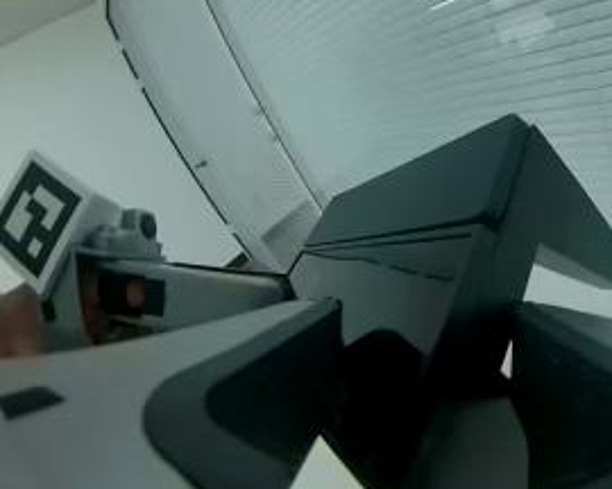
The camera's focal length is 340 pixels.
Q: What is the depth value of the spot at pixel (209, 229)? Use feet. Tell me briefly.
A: Somewhere near 10.6 feet.
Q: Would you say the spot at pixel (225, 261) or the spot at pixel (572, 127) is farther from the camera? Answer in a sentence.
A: My answer is the spot at pixel (225, 261).
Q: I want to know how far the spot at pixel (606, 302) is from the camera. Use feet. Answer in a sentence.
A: That's 1.3 feet.
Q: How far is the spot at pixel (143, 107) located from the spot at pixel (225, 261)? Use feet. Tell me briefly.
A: roughly 4.9 feet
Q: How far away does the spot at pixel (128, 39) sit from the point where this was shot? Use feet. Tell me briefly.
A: About 7.3 feet from the camera.
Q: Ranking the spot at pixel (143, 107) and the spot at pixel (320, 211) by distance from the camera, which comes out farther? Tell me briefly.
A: Probably the spot at pixel (143, 107).
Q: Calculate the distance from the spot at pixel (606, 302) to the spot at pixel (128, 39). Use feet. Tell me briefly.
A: Best guess: 9.7 feet.
